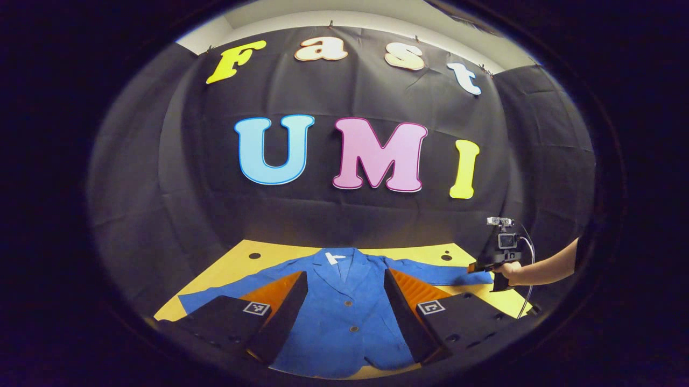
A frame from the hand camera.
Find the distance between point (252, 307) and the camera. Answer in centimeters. That's 6.3 centimeters.
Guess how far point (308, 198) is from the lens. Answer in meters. Roughly 0.641 meters.
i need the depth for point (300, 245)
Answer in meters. Roughly 0.738 meters from the viewpoint.
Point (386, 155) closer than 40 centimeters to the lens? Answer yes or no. No
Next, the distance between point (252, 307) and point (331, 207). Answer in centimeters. Around 59.4 centimeters, point to point.
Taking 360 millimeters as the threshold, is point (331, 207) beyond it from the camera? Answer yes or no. Yes
